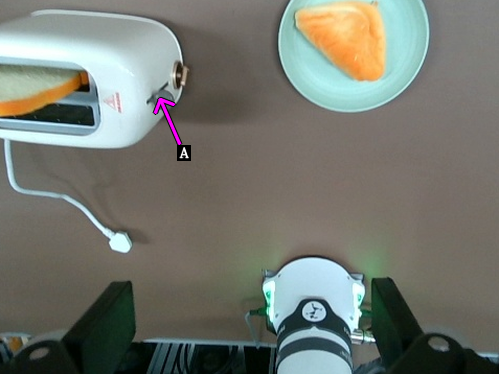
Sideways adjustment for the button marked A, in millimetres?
131 mm left.
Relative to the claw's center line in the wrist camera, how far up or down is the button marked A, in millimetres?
About 56 mm up.
